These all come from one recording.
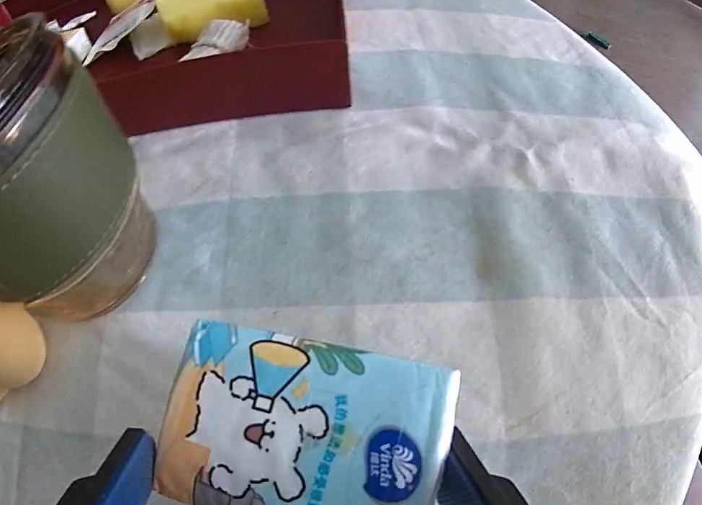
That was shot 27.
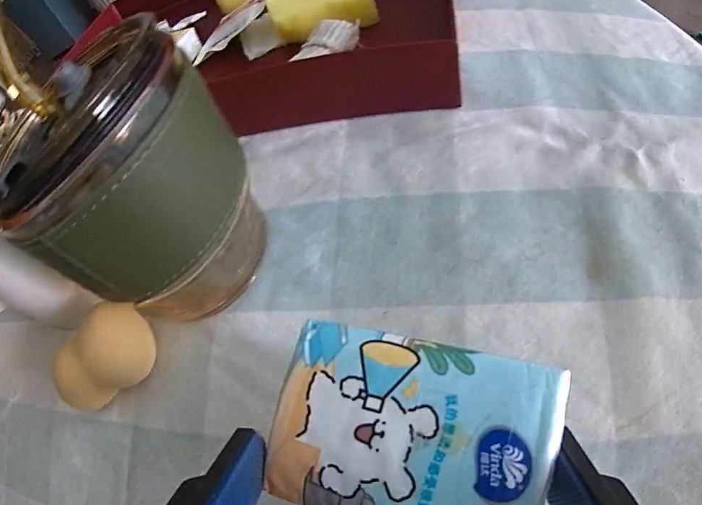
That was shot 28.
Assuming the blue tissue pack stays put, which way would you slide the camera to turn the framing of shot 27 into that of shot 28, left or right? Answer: Left
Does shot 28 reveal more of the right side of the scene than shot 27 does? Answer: No
